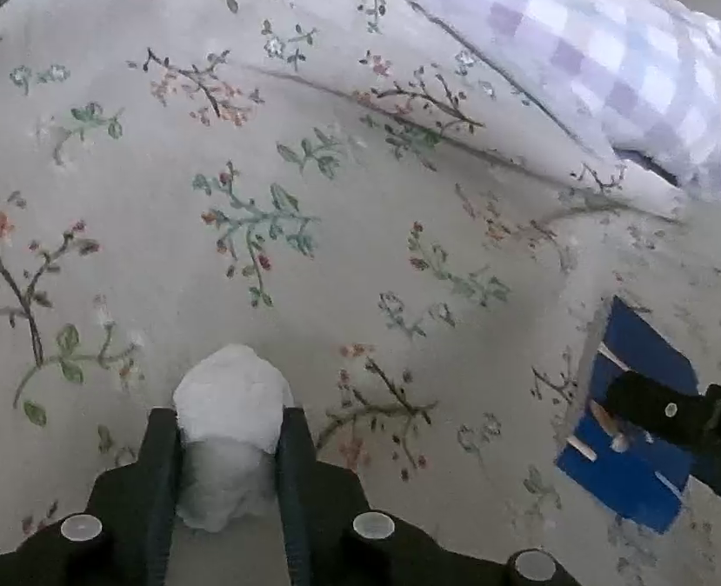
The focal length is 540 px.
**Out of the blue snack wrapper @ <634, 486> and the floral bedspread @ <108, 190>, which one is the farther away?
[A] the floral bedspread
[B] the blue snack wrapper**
B

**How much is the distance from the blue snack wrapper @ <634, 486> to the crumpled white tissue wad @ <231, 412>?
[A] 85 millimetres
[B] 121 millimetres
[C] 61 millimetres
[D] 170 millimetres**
D

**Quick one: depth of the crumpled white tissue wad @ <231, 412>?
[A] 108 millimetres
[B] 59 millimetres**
A

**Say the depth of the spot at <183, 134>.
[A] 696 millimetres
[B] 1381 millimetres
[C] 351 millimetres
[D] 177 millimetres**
D

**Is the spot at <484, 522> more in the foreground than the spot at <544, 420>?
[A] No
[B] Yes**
B

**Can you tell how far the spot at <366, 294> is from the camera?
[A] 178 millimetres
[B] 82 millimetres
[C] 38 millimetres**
A

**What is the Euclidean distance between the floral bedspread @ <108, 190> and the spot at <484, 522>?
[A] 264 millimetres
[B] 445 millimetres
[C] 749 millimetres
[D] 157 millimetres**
D

